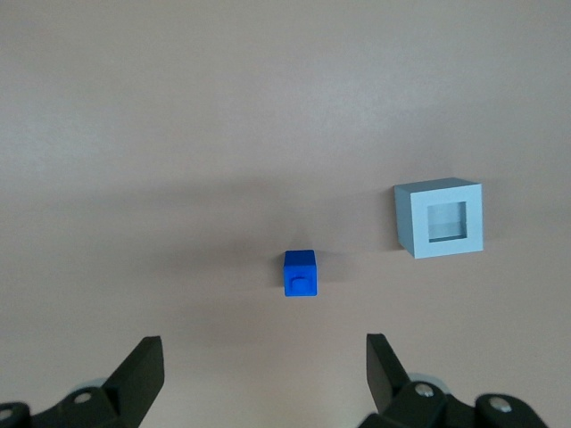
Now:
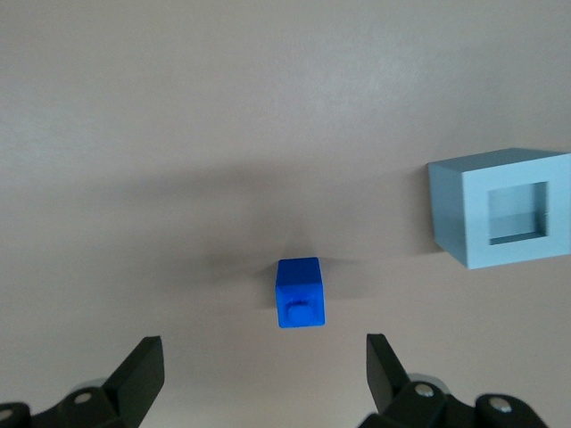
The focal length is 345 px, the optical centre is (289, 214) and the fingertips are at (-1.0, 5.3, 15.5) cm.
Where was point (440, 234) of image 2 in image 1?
[401, 236]
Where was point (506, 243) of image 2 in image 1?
[439, 242]
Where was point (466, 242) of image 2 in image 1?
[413, 240]
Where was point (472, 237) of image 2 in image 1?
[417, 237]
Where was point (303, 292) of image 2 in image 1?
[303, 271]
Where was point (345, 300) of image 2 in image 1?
[333, 282]
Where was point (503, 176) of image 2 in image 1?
[437, 196]
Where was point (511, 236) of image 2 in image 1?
[444, 237]
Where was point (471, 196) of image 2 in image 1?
[416, 209]
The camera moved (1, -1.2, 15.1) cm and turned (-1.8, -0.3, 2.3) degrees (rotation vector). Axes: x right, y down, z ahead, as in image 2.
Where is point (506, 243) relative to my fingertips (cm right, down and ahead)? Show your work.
Match in image 1: (439, 242)
Lens distortion: small
With the camera's turn undone = (439, 242) rotated by (1.8, 0.3, -2.3) degrees = (442, 225)
Shift in x = 442 - 506 = -64 px
Pixels from centre = 442 - 289 = 153 px
Depth = (focal length * move right - pixels from centre * move ahead) / shift = (345 * 1 - 153 * 15.1) / (-64) = (345 - 2310.3) / (-64) = -1965.3 / (-64) = 30.7 cm
Right of the camera: about 19.6 cm
Down from the camera: about 2.6 cm
From the fingertips = (right, down, depth) - fingertips = (19.6, 2.6, 30.7) - (-1.0, 5.3, 15.5) = (20.6, -2.7, 15.2) cm
Would the fingertips close on that exact spot? no
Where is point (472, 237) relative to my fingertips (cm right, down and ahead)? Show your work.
Match in image 1: (417, 237)
Lens distortion: small
With the camera's turn undone = (417, 237) rotated by (1.8, 0.3, -2.3) degrees = (419, 221)
Shift in x = 419 - 472 = -53 px
Pixels from centre = 419 - 289 = 130 px
Depth = (focal length * move right - pixels from centre * move ahead) / shift = (345 * 1 - 130 * 15.1) / (-53) = (345 - 1963) / (-53) = -1618 / (-53) = 30.5 cm
Right of the camera: about 16.3 cm
Down from the camera: about 2.1 cm
From the fingertips = (right, down, depth) - fingertips = (16.3, 2.1, 30.5) - (-1.0, 5.3, 15.5) = (17.3, -3.2, 15.0) cm
Would the fingertips close on that exact spot? no
